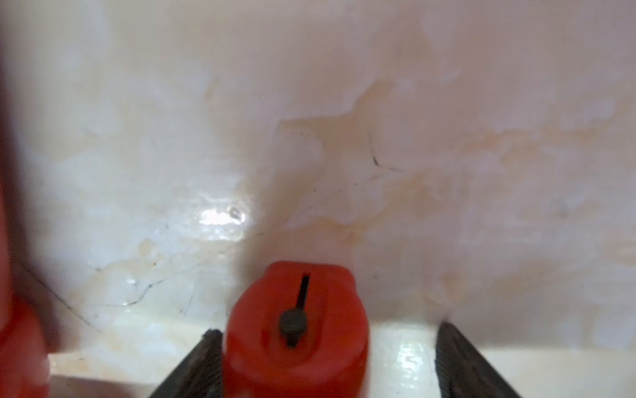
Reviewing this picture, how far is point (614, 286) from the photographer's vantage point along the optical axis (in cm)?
8.4

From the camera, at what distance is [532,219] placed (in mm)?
79

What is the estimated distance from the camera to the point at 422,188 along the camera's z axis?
0.079 m

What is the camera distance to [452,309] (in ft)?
0.308

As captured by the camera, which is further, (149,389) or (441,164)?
(149,389)

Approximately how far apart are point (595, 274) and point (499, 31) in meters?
0.070

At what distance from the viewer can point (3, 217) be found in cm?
8.8

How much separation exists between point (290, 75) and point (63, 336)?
12.2cm

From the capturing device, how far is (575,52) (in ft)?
0.202

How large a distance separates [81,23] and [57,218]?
0.182 ft

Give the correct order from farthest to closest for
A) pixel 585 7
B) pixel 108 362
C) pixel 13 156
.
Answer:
pixel 108 362, pixel 13 156, pixel 585 7

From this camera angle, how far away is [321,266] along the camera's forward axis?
91 mm

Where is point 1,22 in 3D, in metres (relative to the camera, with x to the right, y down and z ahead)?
(-0.076, -0.040, 0.072)

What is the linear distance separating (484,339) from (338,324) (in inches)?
2.09

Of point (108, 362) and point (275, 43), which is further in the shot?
point (108, 362)

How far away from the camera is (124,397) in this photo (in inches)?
5.03

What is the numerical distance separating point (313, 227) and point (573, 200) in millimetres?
69

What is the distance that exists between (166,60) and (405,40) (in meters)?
0.057

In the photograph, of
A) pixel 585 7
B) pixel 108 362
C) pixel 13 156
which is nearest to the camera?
pixel 585 7

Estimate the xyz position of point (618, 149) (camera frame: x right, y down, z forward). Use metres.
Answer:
(0.073, -0.011, 0.069)

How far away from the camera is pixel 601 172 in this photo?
0.072 metres

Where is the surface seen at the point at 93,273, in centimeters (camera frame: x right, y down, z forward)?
(-7.3, 2.2, 10.3)

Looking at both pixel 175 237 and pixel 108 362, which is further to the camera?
pixel 108 362
